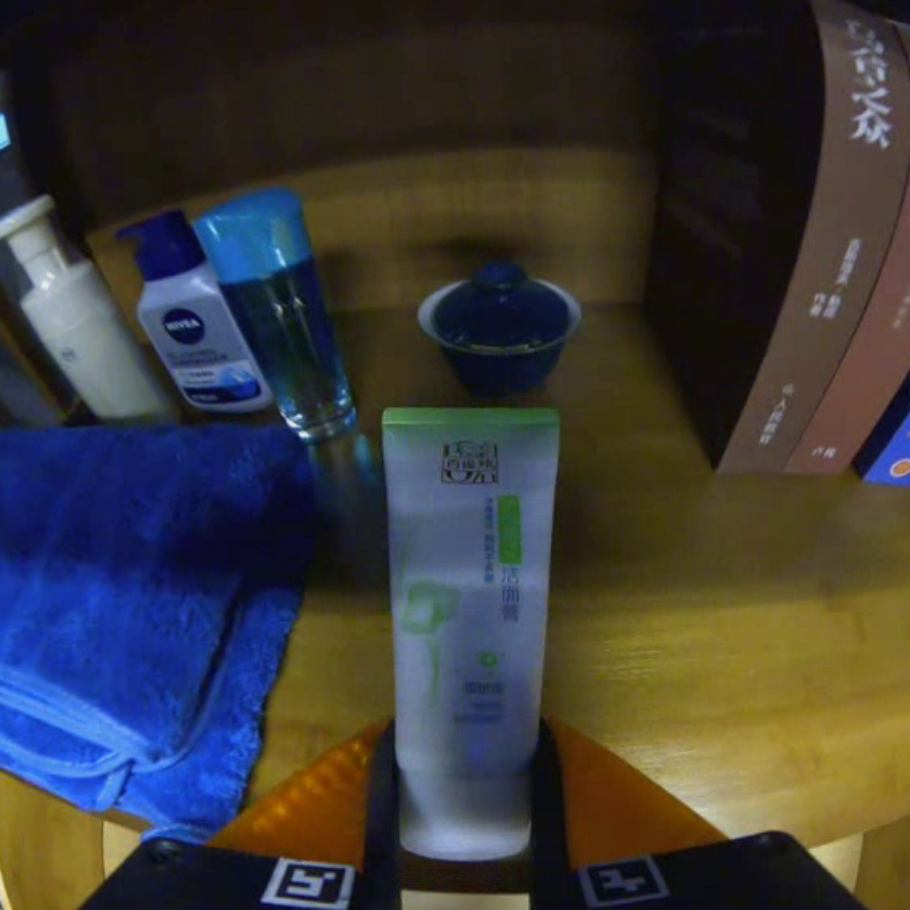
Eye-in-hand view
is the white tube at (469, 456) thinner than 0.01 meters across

nope

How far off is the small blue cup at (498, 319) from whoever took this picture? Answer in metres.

0.213 meters

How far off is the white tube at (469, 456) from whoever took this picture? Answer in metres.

0.112 meters

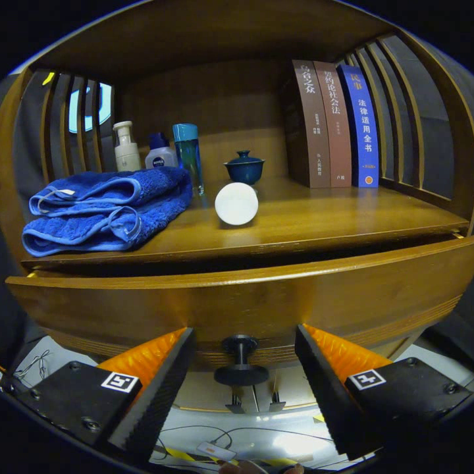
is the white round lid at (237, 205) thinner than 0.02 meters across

nope

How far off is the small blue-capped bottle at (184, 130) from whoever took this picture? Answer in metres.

0.280 meters

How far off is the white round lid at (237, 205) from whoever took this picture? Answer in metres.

0.169 meters

